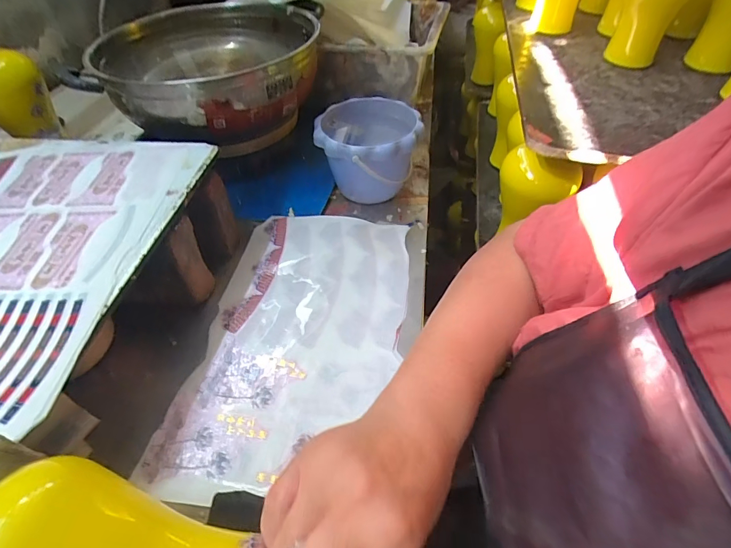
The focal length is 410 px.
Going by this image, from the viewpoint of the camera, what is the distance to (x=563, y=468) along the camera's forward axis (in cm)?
21.0

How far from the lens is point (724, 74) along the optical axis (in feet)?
1.972

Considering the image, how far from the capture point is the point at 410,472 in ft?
0.720

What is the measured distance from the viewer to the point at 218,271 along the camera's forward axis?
0.549 metres

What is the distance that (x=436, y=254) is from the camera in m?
1.261

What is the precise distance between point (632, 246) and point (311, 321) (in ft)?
1.121

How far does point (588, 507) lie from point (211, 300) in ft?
1.535

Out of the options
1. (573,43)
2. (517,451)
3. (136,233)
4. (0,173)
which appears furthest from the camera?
(573,43)

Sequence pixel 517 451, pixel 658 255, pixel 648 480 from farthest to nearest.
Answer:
pixel 517 451 > pixel 658 255 > pixel 648 480

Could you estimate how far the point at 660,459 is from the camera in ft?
0.576

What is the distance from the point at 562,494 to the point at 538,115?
0.458m

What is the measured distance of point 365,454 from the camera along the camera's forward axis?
21.9 cm

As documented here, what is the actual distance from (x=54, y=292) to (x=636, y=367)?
0.443 metres

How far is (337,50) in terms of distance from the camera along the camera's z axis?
75.6cm

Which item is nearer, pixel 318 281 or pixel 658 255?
pixel 658 255

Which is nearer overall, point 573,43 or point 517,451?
point 517,451

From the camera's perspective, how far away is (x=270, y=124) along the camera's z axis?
1.957ft

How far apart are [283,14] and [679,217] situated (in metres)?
0.683

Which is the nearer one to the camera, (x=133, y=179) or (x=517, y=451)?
(x=517, y=451)

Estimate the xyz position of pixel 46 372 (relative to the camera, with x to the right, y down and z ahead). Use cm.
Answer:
(-24.5, 7.5, 31.2)

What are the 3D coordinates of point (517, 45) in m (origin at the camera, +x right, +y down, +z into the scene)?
(0.271, -0.406, 0.724)

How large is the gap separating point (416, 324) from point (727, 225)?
0.328 meters

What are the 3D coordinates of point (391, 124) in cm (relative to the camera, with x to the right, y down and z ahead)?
(4.1, -24.2, 65.9)
